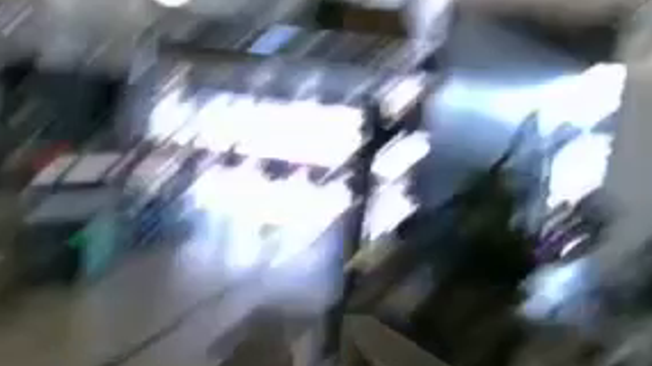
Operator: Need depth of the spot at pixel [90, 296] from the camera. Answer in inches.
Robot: About 178.9 inches
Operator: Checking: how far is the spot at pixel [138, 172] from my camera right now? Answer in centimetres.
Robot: About 479.2 centimetres
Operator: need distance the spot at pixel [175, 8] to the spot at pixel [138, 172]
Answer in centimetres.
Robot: About 109.8 centimetres
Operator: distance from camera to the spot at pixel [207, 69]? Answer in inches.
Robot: About 187.7 inches
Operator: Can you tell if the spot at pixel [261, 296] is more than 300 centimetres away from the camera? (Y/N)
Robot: Y
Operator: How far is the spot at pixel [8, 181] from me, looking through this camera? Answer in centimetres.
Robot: About 463.5 centimetres
